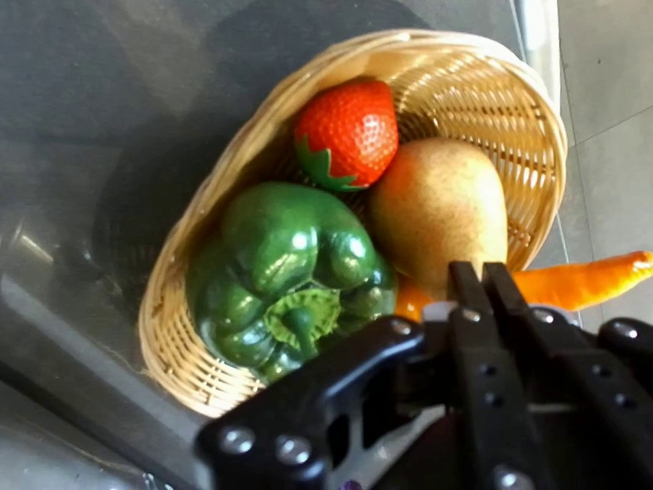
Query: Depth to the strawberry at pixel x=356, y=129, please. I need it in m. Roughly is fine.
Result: It's 0.19 meters away.
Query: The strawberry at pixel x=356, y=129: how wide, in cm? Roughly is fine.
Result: 4 centimeters or so.
